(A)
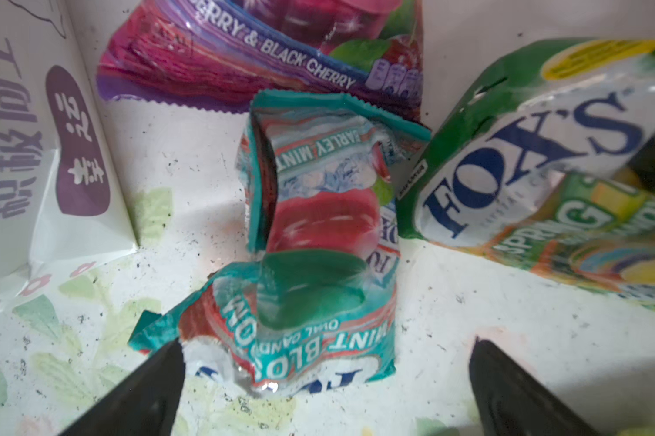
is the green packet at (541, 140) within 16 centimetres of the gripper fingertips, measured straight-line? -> Yes
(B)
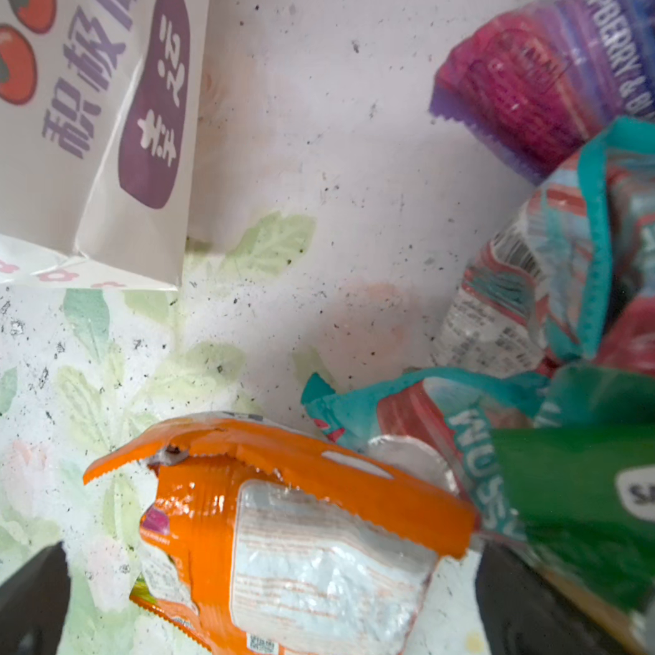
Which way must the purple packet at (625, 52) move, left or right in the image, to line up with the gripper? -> Left
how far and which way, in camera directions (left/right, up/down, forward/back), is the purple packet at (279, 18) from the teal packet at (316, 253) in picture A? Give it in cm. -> Left 1.1 centimetres, up 7.0 centimetres and back 0.8 centimetres
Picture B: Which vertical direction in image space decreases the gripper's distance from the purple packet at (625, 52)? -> Up
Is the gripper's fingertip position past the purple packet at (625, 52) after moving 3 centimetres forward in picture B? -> No
